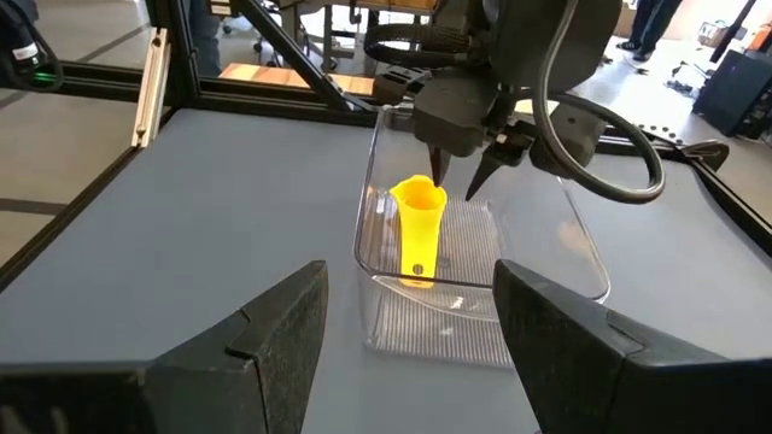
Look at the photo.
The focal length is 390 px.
L/R of the yellow handle w.r.t. gripper:
Right.
forward reach from the jaw tips to the yellow handle:
27 centimeters.
